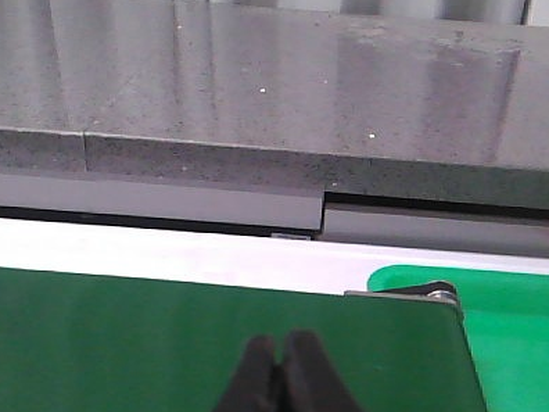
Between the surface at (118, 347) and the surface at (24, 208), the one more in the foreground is the surface at (118, 347).
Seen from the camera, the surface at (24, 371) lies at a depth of 38 cm.
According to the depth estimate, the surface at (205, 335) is 41 cm from the camera.
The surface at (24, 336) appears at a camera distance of 40 cm.
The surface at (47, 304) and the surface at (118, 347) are 6 cm apart.
